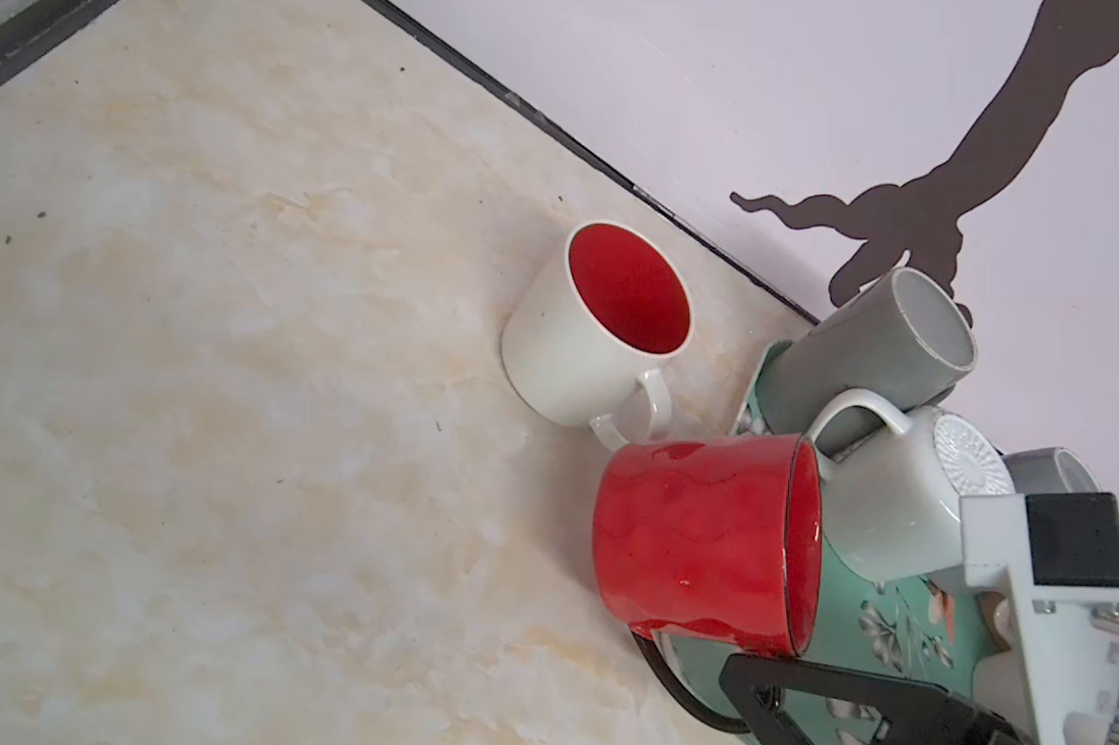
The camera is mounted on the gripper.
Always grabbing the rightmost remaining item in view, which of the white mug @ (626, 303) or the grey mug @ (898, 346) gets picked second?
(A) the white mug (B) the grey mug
(A)

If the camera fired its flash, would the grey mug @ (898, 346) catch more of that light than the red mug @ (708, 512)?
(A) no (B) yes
(A)

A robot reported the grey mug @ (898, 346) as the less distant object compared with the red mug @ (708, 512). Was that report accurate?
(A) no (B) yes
(A)

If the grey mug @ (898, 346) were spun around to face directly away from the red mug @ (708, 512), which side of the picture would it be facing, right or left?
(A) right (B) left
(A)

